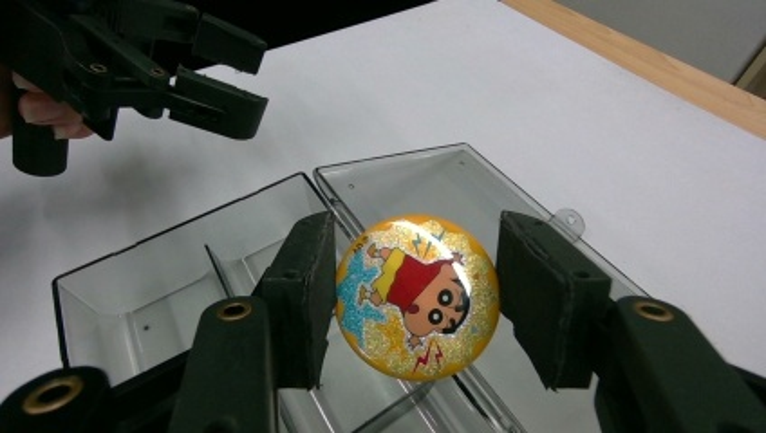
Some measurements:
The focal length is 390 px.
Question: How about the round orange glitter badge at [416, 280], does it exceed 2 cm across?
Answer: Yes.

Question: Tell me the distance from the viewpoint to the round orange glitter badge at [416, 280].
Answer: 8.8 cm.

